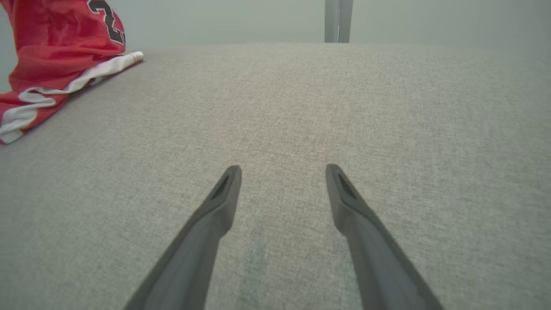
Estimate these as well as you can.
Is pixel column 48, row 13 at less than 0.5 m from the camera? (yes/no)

Yes

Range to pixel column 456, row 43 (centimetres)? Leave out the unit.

50.3

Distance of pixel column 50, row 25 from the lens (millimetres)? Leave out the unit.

287

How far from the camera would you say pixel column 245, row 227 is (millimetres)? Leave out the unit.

133

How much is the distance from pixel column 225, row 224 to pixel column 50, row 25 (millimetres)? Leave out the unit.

427

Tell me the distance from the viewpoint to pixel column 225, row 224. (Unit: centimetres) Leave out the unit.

8.5

